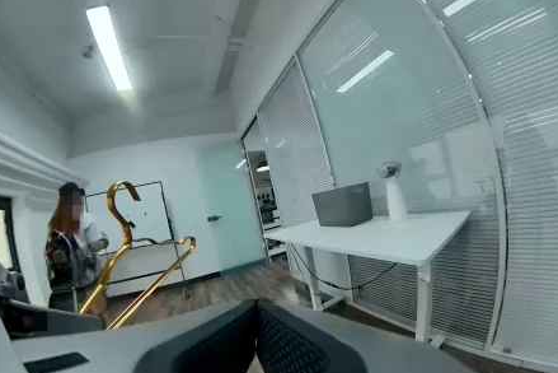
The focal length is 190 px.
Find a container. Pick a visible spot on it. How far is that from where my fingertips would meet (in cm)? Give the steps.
Where the fingertips would meet: pixel (249, 290), depth ≈ 10.7 cm
Container: pixel (342, 205), depth ≈ 109.6 cm
Ahead = object depth - fingertip depth = 109.6 - 10.7 = 98.9 cm
Right of the fingertips ≈ 49.3 cm
Down from the fingertips ≈ -2.2 cm
Distance = sqrt(ahead^2 + right^2 + down^2) = sqrt(98.9^2 + 49.3^2 + (-2.2)^2) = 110.5 cm
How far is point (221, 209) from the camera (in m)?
3.247
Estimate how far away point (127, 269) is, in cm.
259.0
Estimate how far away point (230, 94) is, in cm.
354.3
